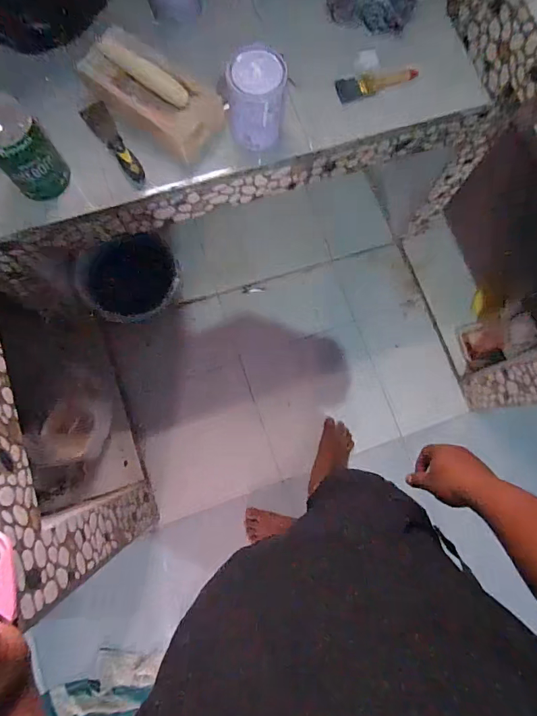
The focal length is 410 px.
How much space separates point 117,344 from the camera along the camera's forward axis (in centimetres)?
113.6

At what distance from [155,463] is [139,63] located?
99.6 cm

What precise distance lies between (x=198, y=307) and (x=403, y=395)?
0.70m

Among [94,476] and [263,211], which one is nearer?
[94,476]

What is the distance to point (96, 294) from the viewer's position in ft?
3.35

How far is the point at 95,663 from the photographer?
113.3 cm

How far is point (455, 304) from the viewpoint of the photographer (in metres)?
1.29

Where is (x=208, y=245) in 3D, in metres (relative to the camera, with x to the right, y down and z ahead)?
(-0.181, -0.338, 1.229)

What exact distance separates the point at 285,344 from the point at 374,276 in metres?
0.36

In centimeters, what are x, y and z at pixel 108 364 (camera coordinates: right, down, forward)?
(-43.9, 1.8, 112.6)

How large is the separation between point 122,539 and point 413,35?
1185 mm

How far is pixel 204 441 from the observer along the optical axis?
1.31 metres

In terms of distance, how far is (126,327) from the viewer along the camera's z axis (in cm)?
115.0

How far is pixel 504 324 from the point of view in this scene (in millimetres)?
1243

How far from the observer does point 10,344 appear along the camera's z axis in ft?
2.91

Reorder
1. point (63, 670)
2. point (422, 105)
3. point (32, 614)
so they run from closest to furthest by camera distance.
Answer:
point (32, 614)
point (422, 105)
point (63, 670)

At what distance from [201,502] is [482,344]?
100.5cm

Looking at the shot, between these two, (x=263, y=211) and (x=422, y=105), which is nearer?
(x=422, y=105)

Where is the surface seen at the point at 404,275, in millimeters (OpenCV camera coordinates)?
(433, -263, 1309)

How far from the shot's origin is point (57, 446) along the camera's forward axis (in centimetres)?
104.7

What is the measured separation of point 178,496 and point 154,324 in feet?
1.76

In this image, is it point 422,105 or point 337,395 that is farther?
point 337,395

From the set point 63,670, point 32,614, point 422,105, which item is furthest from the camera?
point 63,670
